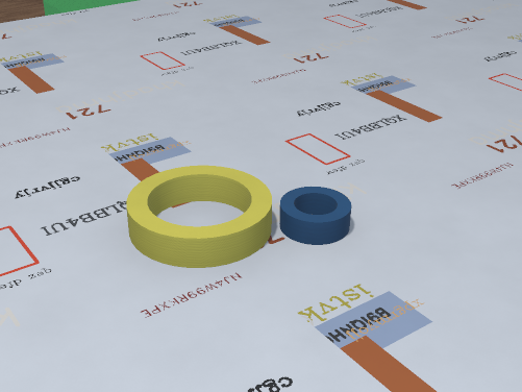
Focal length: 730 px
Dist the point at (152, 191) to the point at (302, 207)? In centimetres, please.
11.4
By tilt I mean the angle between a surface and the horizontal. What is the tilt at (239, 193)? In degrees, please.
90
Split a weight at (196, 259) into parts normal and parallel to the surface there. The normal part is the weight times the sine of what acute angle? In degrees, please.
0
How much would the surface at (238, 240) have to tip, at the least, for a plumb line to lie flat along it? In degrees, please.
0
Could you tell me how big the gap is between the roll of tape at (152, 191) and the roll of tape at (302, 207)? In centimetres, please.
0.6
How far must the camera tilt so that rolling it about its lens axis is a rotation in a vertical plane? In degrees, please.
30
